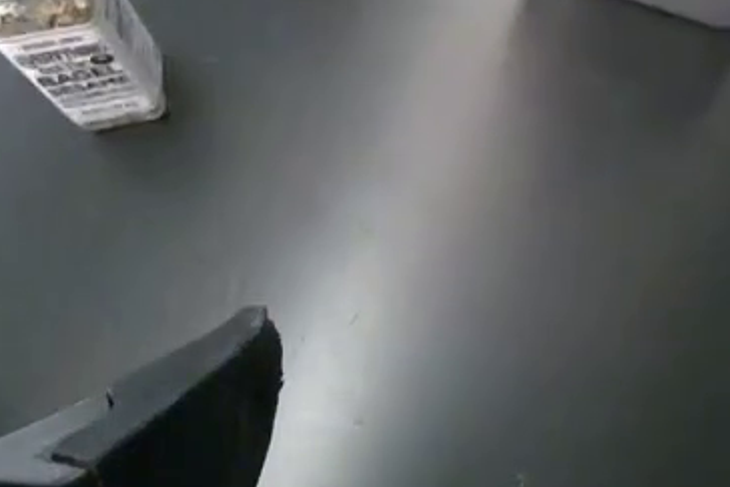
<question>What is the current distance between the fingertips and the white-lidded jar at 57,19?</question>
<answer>roughly 260 mm</answer>
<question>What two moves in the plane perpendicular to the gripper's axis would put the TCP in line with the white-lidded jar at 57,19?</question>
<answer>175 mm to the left and 45 mm up</answer>
